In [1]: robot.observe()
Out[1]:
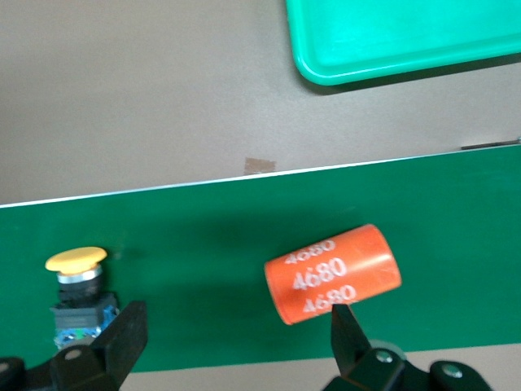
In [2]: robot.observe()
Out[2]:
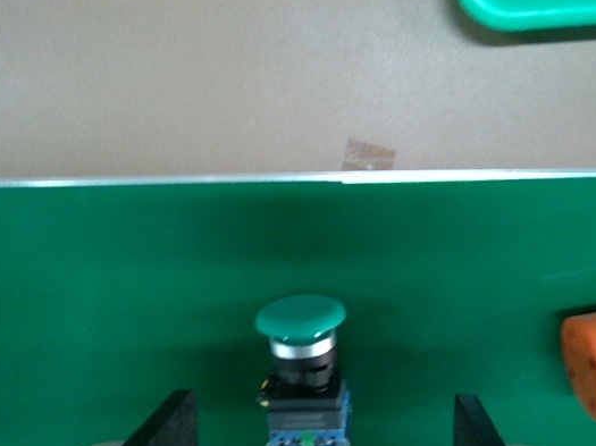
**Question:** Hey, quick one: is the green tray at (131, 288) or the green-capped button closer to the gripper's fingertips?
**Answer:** green-capped button

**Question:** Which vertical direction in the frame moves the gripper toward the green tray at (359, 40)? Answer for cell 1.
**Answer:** up

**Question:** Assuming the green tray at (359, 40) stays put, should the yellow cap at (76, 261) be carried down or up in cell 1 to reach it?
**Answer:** up

